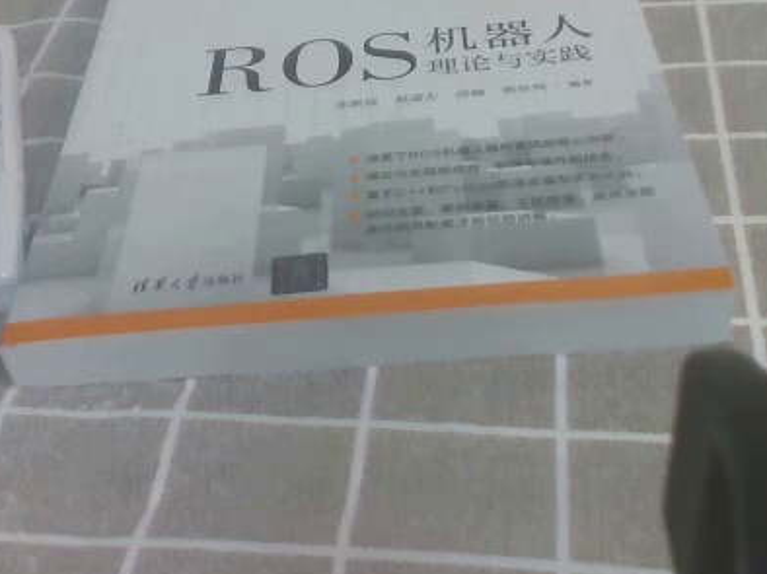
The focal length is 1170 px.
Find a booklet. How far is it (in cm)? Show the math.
Pixel: (374, 135)
Edge pixels: (69, 133), (666, 93)
Size in pixels = √((666 - 69)² + (133 - 93)²) = 598 px
Real size ≈ 18.5 cm
Distance = focal length · real size / size in pixels = 1170 · 18.5 / 598 = 36.2 cm
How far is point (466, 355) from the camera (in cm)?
30.2
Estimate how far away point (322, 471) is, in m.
0.28
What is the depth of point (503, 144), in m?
0.34
